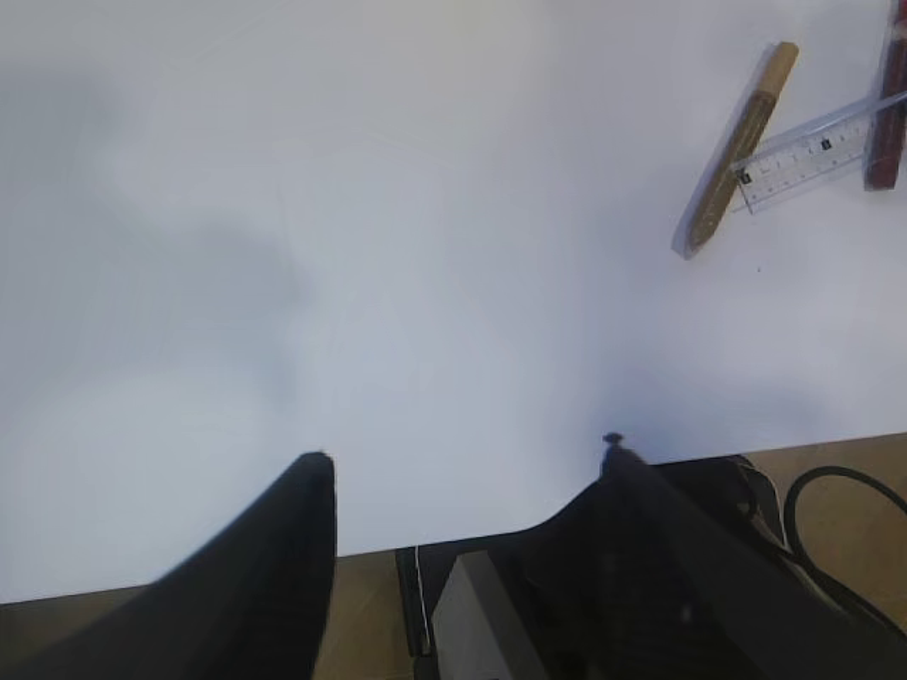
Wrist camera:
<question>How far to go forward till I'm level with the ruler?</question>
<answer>About 11.7in.</answer>
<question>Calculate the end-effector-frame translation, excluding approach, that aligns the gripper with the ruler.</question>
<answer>Right 7.9in and up 0.8in.</answer>
